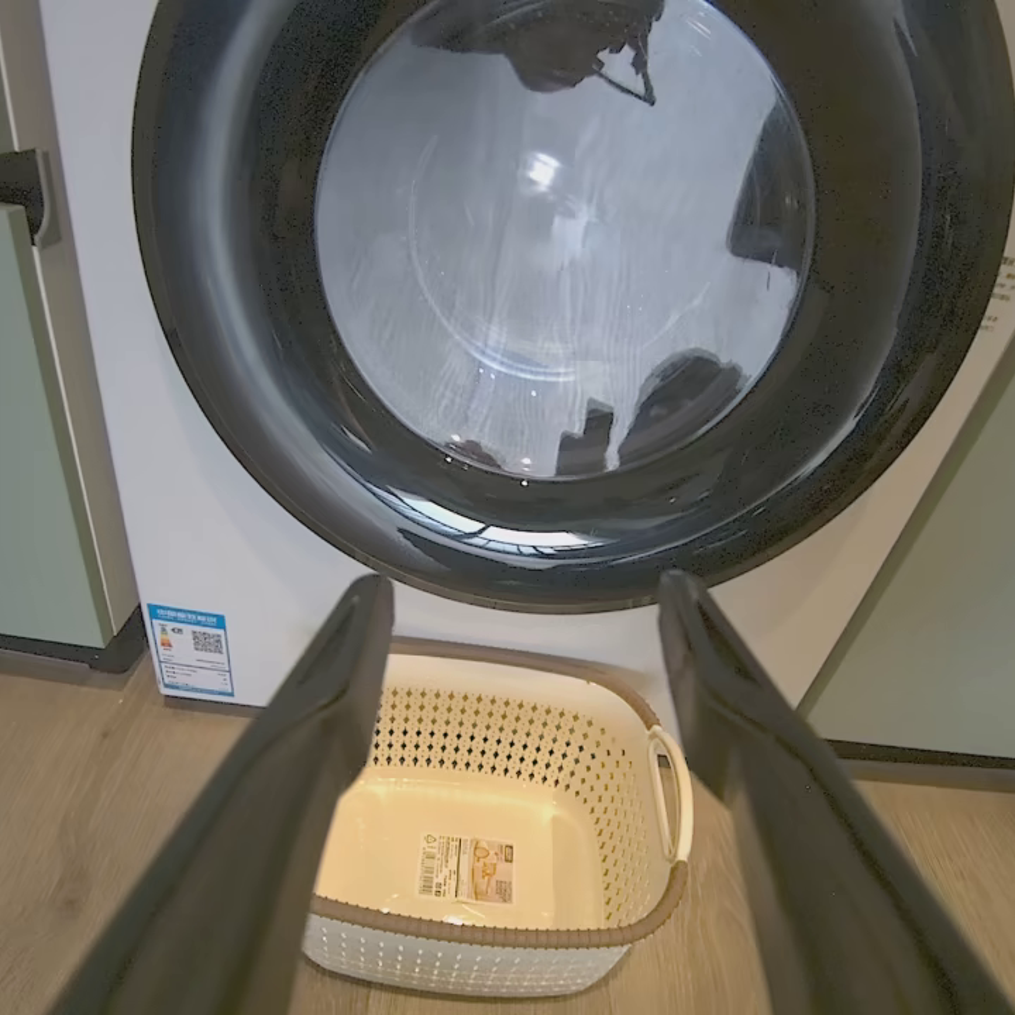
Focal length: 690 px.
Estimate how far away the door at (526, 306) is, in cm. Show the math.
True size ~ 48.5 cm
Endpoints: (154, 306), (984, 306)
Size in pixels = 984 - 154 = 830 px
Distance from the camera = focal length * true size / size in pixels = 690 * 48.5 / 830 = 40.3 cm
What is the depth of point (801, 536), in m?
0.472
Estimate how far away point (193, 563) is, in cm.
56.5
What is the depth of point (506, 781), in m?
0.657
